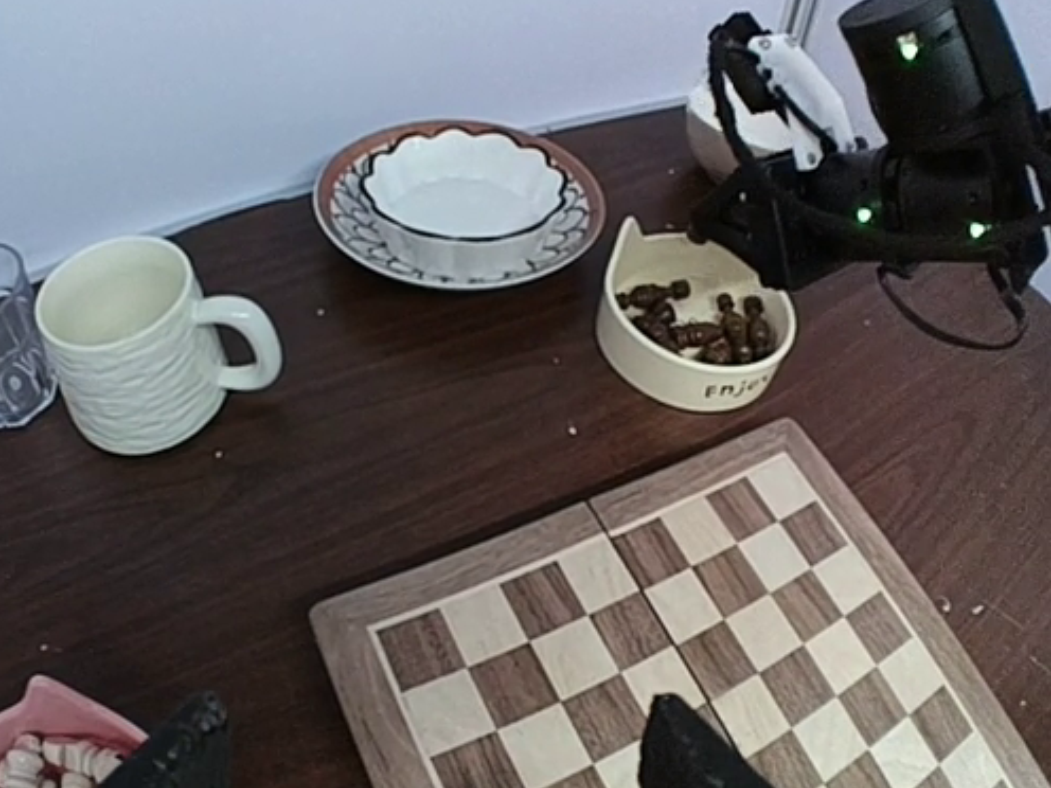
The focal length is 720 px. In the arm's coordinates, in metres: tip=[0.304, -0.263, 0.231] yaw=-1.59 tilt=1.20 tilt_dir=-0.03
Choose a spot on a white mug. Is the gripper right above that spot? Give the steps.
White mug: pixel (140, 337)
Where the gripper would land: below the picture
Offset right in the picture ≈ -0.142 m
Offset up in the picture ≈ 0.211 m
Picture right, in the arm's axes = (cos(yaw), sin(yaw)) = (cos(-1.59), sin(-1.59)) = (-0.019, -1.000)
Picture up, in the arm's axes = (-sin(yaw), cos(yaw)) = (1.000, -0.019)
Move = offset right × picture right + offset up × picture up = -0.142 × (-0.019, -1.000) + 0.211 × (1.000, -0.019) = (0.214, 0.138) m
Target = tip + move = (0.304, -0.263) + (0.214, 0.138) = (0.518, -0.125) m
Distance to move = √(0.214² + 0.138²) = 0.255 m
Lined up (within 0.02 m)? 0.255 ≥ 0.02, so no
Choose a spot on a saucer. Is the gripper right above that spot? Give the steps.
Saucer: pixel (348, 217)
Where the gripper would land: below the picture
Offset right in the picture ≈ -0.056 m
Offset up in the picture ≈ 0.373 m
Picture right, in the arm's axes = (cos(yaw), sin(yaw)) = (cos(-1.59), sin(-1.59)) = (-0.019, -1.000)
Picture up, in the arm's axes = (-sin(yaw), cos(yaw)) = (1.000, -0.019)
Move = offset right × picture right + offset up × picture up = -0.056 × (-0.019, -1.000) + 0.373 × (1.000, -0.019) = (0.374, 0.049) m
Target = tip + move = (0.304, -0.263) + (0.374, 0.049) = (0.678, -0.214) m
Distance to move = √(0.374² + 0.049²) = 0.377 m
Lined up (within 0.02 m)? 0.377 ≥ 0.02, so no
